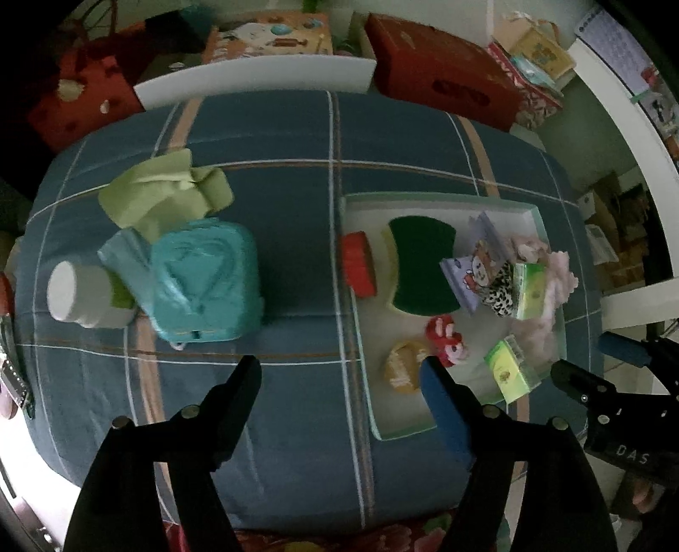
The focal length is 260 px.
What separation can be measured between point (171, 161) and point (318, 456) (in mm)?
371

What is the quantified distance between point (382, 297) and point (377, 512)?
9.68 inches

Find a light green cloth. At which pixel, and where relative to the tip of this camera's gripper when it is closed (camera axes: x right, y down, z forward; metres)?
(166, 191), offset (-0.196, -0.150, 0.105)

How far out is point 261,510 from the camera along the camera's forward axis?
0.20 meters

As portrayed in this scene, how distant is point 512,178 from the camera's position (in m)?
0.33

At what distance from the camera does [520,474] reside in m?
0.25

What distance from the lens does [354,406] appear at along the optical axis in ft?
0.77

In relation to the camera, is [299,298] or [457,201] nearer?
[299,298]

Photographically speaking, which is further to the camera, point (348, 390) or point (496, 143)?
point (496, 143)

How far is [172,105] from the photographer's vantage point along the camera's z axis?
0.27m

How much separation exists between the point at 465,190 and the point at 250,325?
0.31 metres

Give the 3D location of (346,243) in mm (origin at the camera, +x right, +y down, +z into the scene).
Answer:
(7, -40, 212)

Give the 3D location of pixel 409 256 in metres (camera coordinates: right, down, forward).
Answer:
(0.067, -0.033, 0.237)

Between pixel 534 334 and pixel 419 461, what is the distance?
0.19m

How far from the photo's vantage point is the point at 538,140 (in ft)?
1.63

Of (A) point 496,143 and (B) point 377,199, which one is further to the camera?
(A) point 496,143

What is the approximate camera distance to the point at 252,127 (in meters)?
0.27

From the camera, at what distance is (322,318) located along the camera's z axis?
24.6 cm
